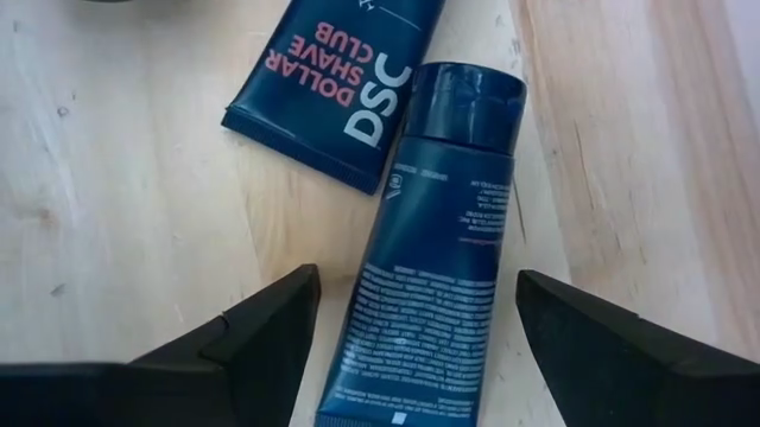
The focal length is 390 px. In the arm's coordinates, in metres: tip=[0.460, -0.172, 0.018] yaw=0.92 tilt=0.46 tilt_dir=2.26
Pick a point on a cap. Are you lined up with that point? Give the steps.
Cap: at (468, 96)
Spot straight below the gripper: (418, 284)
Offset right in the image ≈ 0.006 m
Offset up in the image ≈ 0.043 m
Image right, in the arm's axes = (cos(yaw), sin(yaw)) = (cos(0.92), sin(0.92)) = (0.606, 0.796)
Image up, in the arm's axes = (-sin(yaw), cos(yaw)) = (-0.796, 0.606)
Move = offset right · image right + offset up · image up = 0.006 · (0.606, 0.796) + 0.043 · (-0.796, 0.606) = (-0.031, 0.031) m
Goal = tip + move = (0.460, -0.172) + (-0.031, 0.031) = (0.429, -0.141) m
Length of the move = √((-0.031)² + 0.031²) = 0.044 m
Lined up (within 0.02 m)? 0.044 ≥ 0.02, so no
